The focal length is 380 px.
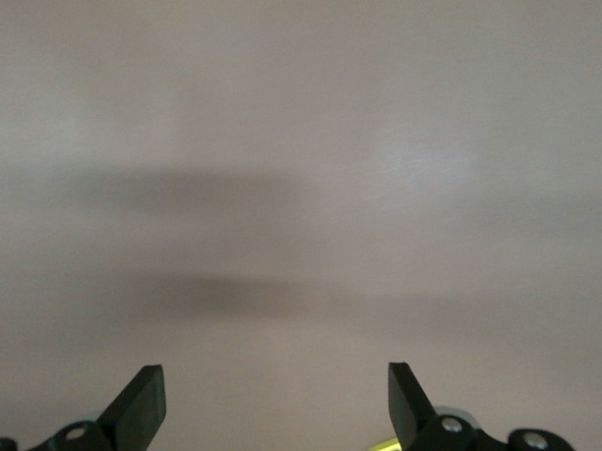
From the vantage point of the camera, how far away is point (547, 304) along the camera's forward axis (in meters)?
0.299

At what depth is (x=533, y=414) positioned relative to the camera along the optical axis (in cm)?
31.0

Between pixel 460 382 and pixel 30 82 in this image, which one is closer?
pixel 30 82

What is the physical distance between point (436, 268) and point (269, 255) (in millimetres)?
129

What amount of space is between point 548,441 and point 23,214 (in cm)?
33.4

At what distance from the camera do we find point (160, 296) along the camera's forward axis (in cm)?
29.1

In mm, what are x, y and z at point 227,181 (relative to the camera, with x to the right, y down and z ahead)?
(-54, -33, 282)

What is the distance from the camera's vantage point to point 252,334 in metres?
0.297

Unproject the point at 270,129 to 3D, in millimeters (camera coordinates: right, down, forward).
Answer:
(-22, -70, 278)

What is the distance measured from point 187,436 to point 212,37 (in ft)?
1.014

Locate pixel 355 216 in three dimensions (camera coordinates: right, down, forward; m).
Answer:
(0.041, -0.007, 0.287)

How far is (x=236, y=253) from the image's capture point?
0.289 m

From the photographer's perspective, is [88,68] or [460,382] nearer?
[88,68]

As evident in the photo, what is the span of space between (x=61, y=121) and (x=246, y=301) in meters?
0.188

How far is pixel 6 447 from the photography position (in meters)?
0.096

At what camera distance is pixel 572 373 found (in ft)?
1.005

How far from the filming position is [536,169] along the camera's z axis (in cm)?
28.6

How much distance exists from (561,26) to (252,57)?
0.224 metres

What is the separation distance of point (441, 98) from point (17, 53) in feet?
0.996

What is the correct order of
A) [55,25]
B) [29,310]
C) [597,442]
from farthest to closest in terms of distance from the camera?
[597,442], [29,310], [55,25]

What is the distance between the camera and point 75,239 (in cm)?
28.5

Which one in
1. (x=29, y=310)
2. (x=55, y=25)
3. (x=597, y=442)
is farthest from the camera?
(x=597, y=442)
